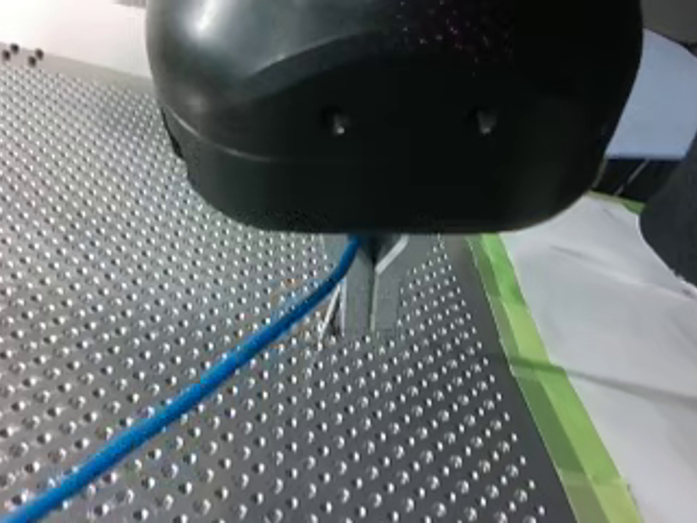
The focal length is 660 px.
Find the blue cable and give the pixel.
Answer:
(203,386)

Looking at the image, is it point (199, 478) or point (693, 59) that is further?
point (693, 59)

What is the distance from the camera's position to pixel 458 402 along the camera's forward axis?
1.593ft

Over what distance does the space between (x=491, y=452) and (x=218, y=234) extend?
0.295 m

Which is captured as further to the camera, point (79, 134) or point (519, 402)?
point (79, 134)

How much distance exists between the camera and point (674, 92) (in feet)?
3.669

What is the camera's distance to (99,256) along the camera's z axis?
20.04 inches

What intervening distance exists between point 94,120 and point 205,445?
0.455m

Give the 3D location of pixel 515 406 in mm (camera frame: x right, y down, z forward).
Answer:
(125, 109, 500)

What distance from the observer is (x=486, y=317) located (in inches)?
23.52

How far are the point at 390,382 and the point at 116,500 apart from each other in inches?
8.33

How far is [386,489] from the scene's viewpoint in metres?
0.402

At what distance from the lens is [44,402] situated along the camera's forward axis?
0.378 m

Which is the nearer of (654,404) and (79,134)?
(654,404)

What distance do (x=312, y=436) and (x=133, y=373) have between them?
0.397 feet

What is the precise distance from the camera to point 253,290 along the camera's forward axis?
20.78 inches

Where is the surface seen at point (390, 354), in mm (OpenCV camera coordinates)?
(33, 71, 509)

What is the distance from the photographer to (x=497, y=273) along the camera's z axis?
2.210 ft
